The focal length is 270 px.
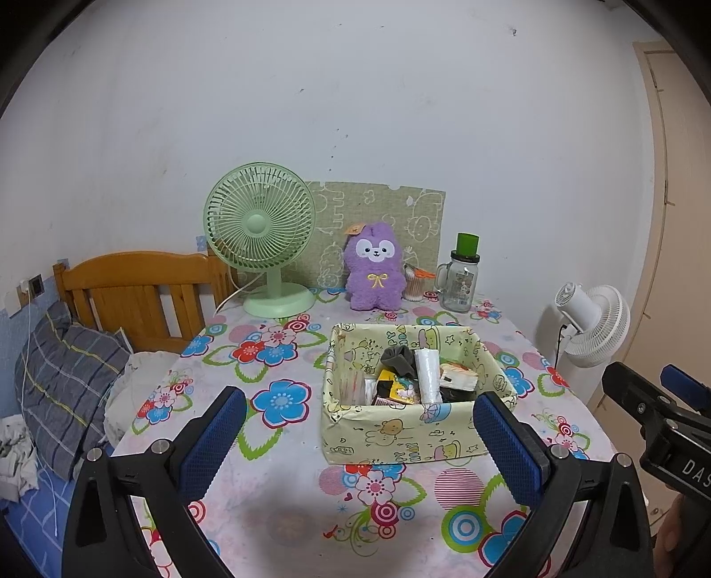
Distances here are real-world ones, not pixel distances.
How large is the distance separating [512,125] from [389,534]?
92.5 cm

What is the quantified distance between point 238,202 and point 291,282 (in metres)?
0.298

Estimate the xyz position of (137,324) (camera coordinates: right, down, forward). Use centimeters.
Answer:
(-77.2, 4.7, 72.7)

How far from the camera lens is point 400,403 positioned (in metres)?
0.298

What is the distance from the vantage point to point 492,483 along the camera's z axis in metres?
0.236

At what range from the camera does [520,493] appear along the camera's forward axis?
0.060m

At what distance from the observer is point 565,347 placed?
2.276 ft

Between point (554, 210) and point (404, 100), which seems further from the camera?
point (554, 210)

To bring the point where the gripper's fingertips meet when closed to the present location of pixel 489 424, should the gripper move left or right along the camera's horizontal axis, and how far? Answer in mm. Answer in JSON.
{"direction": "right", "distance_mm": 51}

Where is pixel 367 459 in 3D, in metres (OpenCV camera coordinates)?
(0.009, 0.156, 0.258)

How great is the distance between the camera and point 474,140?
58.6cm

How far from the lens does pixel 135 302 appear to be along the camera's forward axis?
0.693 m

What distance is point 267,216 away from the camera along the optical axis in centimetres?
44.3

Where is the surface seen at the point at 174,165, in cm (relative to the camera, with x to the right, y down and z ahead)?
(-51.7, -41.1, 56.1)

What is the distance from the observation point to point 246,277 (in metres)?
0.716

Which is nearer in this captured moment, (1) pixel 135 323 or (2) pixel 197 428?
(2) pixel 197 428

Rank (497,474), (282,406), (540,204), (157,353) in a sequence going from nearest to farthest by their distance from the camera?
(497,474)
(282,406)
(157,353)
(540,204)

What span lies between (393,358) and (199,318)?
675 mm

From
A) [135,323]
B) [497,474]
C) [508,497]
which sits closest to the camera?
[508,497]

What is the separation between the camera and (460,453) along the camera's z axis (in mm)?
262

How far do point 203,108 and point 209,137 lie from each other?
0.326 ft

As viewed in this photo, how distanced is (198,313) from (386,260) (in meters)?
0.576

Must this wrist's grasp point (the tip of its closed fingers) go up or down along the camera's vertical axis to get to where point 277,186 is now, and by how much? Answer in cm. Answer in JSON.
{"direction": "up", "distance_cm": 25.4}

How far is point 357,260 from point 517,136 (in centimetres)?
60.5

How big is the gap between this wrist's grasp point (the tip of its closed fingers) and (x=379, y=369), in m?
0.255

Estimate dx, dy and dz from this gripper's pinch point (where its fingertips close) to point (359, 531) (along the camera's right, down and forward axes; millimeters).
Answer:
(1, 173, 66)
